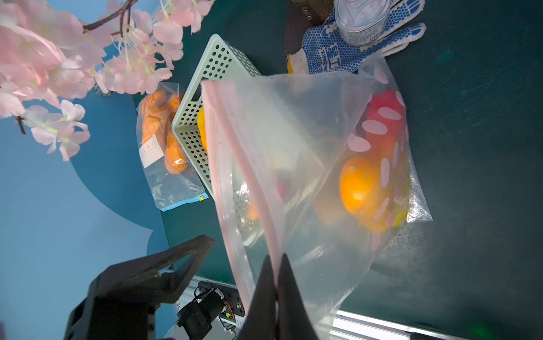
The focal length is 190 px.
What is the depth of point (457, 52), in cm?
25.9
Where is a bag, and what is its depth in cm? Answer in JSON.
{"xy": [176, 187], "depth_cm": 54.3}
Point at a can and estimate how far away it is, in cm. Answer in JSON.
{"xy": [361, 16], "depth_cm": 25.5}
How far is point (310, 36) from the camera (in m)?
0.337
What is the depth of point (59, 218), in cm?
57.6
